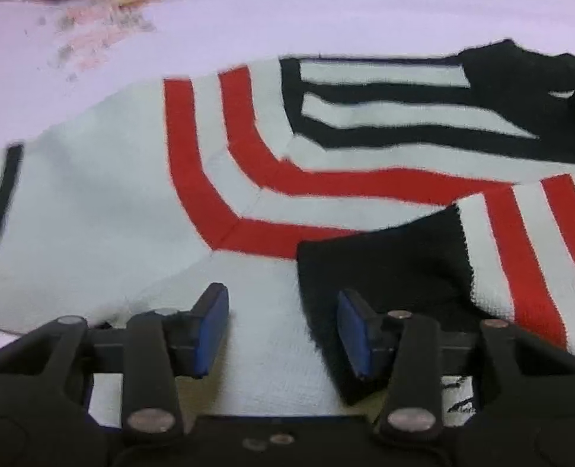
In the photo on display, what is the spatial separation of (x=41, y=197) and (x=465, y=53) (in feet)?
0.947

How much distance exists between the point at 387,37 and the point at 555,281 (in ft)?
0.742

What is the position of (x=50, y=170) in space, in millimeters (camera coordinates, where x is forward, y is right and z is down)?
(250, -150, -37)

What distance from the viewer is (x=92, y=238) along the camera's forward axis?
0.211 meters

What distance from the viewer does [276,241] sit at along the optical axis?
0.194 metres

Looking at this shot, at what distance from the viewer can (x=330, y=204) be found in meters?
0.204

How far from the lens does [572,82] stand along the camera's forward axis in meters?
0.235

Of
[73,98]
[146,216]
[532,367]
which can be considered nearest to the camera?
[532,367]

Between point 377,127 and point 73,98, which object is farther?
point 73,98

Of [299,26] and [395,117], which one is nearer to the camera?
[395,117]

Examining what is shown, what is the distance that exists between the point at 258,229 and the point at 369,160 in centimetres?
6.6

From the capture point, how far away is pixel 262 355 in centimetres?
16.0

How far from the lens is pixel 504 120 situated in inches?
8.76

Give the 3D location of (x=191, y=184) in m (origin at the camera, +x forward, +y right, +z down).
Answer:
(0.224, -0.050, -0.025)

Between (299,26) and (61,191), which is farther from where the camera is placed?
(299,26)

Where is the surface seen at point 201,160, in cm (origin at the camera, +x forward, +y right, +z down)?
(23.3, -4.6, -3.9)

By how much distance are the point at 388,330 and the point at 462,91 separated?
200 millimetres

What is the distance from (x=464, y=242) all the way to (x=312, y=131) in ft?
0.350

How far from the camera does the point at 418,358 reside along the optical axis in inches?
3.12

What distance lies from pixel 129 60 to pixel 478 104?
288 mm

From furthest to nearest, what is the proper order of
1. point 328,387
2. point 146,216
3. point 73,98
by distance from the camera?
1. point 73,98
2. point 146,216
3. point 328,387

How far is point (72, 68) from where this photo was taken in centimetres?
36.3

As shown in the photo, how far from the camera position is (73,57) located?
0.375m
